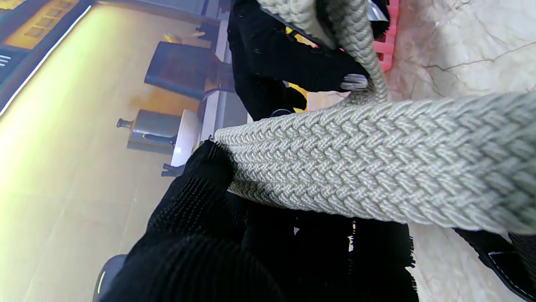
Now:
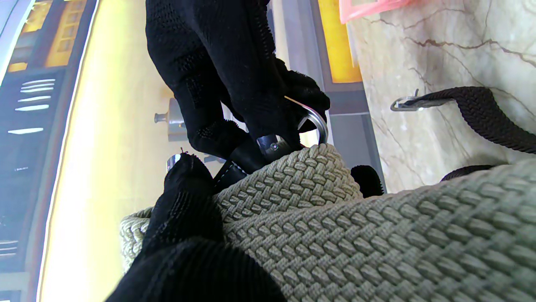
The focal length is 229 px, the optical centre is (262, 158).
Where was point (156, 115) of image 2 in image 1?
[121, 120]
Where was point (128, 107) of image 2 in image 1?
[91, 105]
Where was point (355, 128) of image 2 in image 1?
hidden
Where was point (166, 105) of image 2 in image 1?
[134, 114]
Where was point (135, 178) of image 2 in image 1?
[75, 176]
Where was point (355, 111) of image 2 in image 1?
hidden
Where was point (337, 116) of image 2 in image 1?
hidden
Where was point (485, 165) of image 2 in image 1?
hidden
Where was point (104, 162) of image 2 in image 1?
[41, 152]
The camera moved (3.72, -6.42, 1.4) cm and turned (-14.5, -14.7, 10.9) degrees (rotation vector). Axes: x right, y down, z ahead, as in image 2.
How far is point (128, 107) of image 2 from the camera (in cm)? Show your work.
Same point in image 1: (91, 105)
Lens distortion: small
Corrected for the turn = (91, 105) rotated by (14.5, 14.7, -10.9) degrees = (150, 79)
Parallax in y = 79 - 107 = -28 px
Pixels from centre = 79 - 158 = -79 px
Depth = (focal length × move down - pixels from centre × move ahead) / parallax = (229 × (-6.42) - (-79) × 1.4) / (-28) = (-1470.18 - (-110.6)) / (-28) = -1359.58 / (-28) = 48.6 cm
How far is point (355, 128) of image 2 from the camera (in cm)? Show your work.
Same point in image 1: hidden, so can't triangulate
Estimated depth ≈ 47.1 cm
